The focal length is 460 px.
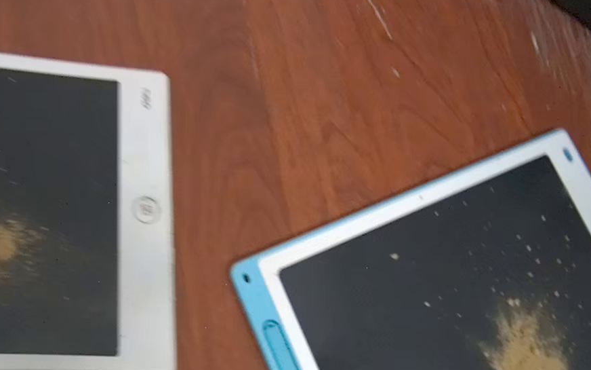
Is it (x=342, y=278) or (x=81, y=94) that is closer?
(x=81, y=94)

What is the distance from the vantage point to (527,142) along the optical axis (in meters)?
0.370

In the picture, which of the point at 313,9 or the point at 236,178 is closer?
the point at 236,178

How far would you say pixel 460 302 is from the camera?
29.0 cm

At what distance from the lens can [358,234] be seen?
27.7 centimetres

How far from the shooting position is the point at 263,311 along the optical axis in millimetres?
231

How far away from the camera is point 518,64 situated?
0.402 m

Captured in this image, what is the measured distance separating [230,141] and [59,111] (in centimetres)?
9.3

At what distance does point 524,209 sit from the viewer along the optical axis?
0.343m

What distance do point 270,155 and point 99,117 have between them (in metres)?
0.098

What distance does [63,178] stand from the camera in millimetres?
211

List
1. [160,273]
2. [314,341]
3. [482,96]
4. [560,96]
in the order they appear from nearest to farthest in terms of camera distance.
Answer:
[160,273] < [314,341] < [482,96] < [560,96]

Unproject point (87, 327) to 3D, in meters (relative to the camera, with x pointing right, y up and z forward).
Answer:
(-0.095, -0.061, 0.189)

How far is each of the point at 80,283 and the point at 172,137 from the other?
0.298 feet

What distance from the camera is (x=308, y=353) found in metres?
0.233

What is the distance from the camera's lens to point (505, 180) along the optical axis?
1.135ft

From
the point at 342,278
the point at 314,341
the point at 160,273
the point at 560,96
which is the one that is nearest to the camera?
the point at 160,273

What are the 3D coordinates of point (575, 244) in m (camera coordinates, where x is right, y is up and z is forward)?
(0.178, -0.042, 0.351)

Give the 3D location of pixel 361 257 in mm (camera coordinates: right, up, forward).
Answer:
(35, -40, 272)

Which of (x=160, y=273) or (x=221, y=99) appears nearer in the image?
(x=160, y=273)

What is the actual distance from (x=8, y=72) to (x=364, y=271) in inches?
8.49

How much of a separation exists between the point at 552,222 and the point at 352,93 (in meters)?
0.157

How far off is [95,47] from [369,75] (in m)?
0.175
